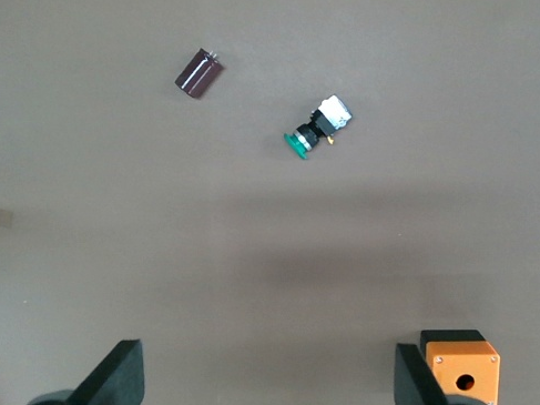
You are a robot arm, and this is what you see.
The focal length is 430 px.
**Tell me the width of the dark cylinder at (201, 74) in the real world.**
0.03 metres wide.

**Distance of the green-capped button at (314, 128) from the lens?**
Approximately 0.50 metres.

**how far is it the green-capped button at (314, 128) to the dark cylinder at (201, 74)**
They're about 0.14 metres apart.

